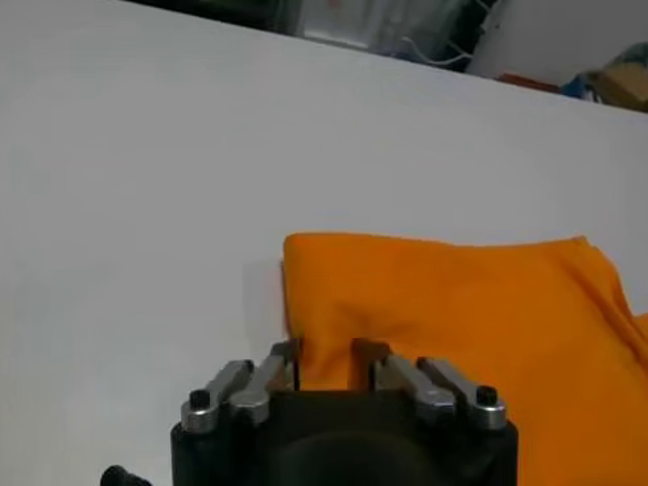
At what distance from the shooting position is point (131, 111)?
34.5cm

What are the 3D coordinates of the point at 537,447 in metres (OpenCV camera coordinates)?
(0.121, 0.116, 0.247)

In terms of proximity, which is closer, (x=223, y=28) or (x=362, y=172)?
(x=362, y=172)

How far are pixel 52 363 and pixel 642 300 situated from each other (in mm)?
430

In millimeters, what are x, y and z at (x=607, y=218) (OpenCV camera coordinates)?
(291, -25, 453)

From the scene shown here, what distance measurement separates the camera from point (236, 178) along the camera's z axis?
1.071 ft

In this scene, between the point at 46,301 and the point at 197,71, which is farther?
the point at 197,71

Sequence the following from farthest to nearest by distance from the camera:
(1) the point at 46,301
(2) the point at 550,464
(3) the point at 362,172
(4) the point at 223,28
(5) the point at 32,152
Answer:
1. (4) the point at 223,28
2. (3) the point at 362,172
3. (5) the point at 32,152
4. (2) the point at 550,464
5. (1) the point at 46,301

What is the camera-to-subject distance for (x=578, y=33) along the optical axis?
2088mm

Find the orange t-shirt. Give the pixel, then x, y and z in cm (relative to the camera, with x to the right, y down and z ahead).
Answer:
[503, 344], at (11.4, 6.4, 27.8)

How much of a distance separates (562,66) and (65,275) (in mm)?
2547

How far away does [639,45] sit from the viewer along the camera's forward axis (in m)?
2.187

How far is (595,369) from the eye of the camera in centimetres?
27.9

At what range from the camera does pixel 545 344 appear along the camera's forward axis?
28.3 cm

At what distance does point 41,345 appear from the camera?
20.0 cm

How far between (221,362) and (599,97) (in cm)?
244.1

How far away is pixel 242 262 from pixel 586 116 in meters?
0.619

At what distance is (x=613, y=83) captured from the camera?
2.066 meters
